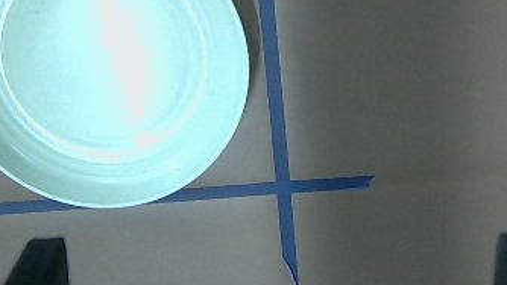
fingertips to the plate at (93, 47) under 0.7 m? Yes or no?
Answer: Yes.
